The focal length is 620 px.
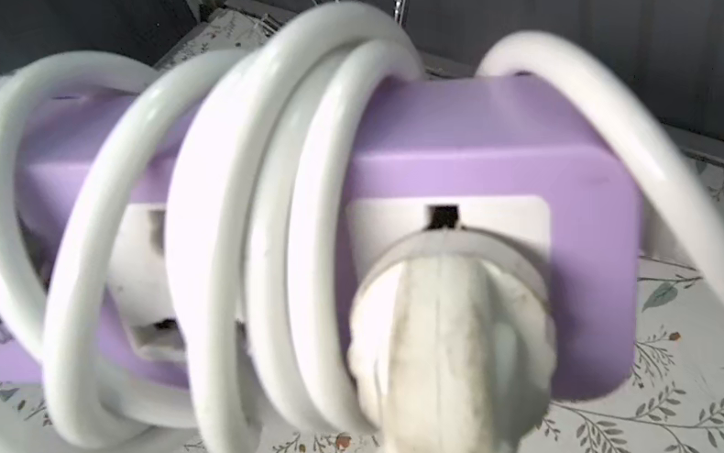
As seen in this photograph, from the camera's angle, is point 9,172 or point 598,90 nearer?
point 598,90

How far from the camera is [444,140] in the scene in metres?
0.098

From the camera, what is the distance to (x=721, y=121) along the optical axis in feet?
1.676

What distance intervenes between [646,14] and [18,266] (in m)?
0.503

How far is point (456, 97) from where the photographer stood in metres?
0.110

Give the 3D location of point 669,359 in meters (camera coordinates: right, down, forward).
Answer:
(0.223, 0.090, 0.425)

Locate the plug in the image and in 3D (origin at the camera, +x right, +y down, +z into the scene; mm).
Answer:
(439, 359), at (11, 16, 82)

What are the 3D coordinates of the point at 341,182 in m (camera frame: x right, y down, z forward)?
(-0.003, -0.007, 0.098)

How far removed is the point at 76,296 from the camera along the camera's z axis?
0.342 ft

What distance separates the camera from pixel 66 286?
0.104 metres

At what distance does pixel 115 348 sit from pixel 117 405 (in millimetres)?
15

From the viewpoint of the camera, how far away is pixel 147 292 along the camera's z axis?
0.125 m

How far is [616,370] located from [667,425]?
14.06 inches

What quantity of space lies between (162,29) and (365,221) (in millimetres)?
828

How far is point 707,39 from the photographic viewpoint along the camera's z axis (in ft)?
1.512

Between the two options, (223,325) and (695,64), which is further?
(695,64)

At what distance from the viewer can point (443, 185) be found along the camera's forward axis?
9.7 centimetres
